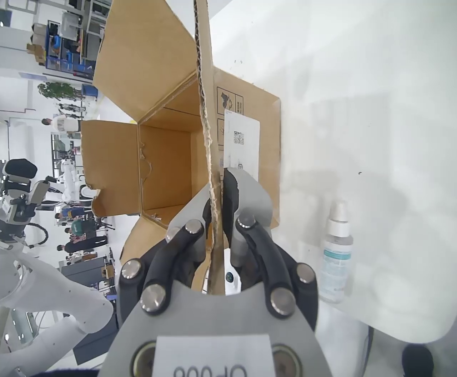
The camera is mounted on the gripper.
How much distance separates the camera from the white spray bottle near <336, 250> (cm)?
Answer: 22.1
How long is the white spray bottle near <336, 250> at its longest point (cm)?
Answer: 14.3
